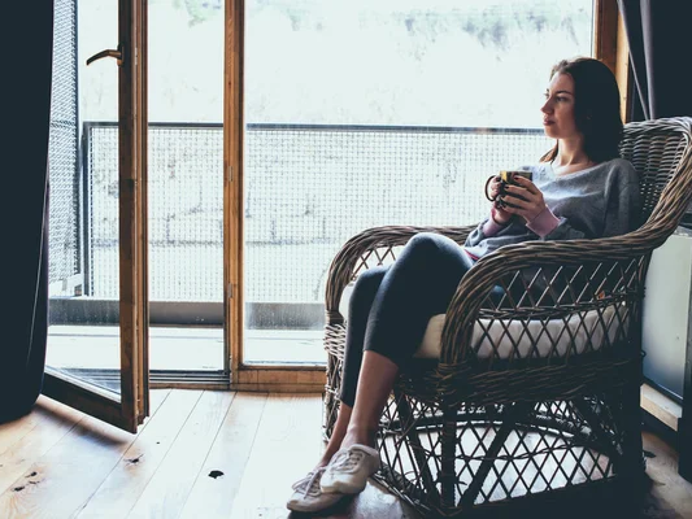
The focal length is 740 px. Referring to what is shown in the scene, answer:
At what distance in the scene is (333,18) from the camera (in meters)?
2.52

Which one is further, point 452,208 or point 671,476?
point 452,208

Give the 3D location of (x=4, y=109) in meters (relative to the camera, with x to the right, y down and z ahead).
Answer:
(-1.00, -0.44, 2.15)

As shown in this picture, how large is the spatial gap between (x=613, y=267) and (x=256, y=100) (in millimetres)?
1376

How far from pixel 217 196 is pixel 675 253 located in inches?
59.5

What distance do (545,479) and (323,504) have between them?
50 centimetres

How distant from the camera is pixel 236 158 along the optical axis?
2.48m

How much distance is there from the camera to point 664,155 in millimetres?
1828

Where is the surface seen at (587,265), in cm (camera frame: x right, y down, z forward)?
(52, 1, 159)

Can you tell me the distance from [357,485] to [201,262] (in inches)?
52.7

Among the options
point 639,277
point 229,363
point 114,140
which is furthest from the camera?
point 229,363

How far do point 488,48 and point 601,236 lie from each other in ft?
3.39

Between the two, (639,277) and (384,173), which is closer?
(639,277)

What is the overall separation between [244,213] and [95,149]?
55cm

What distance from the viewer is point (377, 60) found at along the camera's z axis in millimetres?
2537

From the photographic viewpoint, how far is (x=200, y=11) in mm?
2512

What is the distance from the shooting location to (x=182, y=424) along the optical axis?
2.16m

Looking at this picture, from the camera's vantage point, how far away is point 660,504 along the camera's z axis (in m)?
1.67

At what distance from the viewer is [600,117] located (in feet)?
6.04

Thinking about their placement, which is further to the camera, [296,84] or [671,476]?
[296,84]

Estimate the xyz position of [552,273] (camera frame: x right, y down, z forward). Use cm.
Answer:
(47, 3, 169)

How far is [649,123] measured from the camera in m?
1.89

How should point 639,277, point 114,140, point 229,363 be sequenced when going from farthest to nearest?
point 229,363
point 114,140
point 639,277
